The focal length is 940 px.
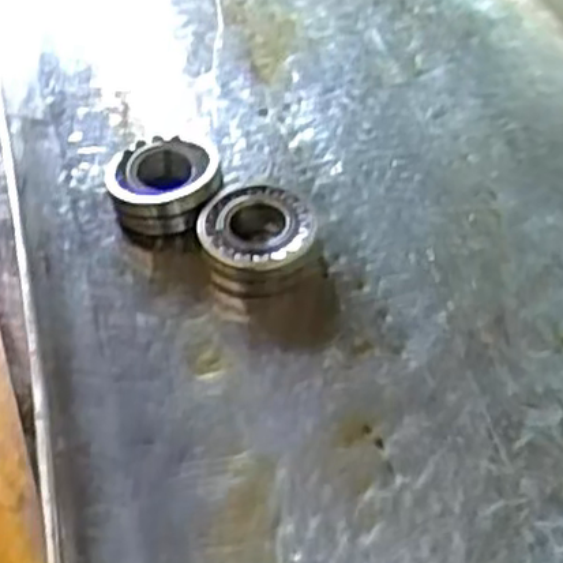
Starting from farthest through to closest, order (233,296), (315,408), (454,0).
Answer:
1. (454,0)
2. (233,296)
3. (315,408)

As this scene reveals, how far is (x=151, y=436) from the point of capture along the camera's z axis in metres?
0.820

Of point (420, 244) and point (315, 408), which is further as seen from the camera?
point (420, 244)

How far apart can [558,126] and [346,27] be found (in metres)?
0.326

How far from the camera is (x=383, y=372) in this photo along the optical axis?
2.827 ft

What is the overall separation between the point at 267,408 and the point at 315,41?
59.2 cm

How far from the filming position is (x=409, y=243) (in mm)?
959

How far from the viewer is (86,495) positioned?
768 millimetres

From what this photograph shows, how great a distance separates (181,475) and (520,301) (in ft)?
1.176

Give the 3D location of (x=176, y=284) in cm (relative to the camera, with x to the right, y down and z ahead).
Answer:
(-10.6, 0.3, 95.2)

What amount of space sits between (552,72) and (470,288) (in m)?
0.381

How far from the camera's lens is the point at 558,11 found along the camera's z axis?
1.277m

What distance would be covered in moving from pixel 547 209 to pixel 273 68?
1.363 feet

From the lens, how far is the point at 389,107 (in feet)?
3.639

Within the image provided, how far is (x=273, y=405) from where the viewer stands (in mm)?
841

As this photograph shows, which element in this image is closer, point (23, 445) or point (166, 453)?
point (166, 453)

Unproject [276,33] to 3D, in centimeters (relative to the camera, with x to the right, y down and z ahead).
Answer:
(-0.7, -34.3, 128.9)

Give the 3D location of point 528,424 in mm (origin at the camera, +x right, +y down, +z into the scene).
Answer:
(207, 120, 805)

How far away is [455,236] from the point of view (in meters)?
0.964

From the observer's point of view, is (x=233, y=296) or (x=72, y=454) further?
(x=233, y=296)

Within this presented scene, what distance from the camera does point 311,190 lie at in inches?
41.10

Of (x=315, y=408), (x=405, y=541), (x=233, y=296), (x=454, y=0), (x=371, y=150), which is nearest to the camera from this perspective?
(x=405, y=541)

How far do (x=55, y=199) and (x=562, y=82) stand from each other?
0.613m
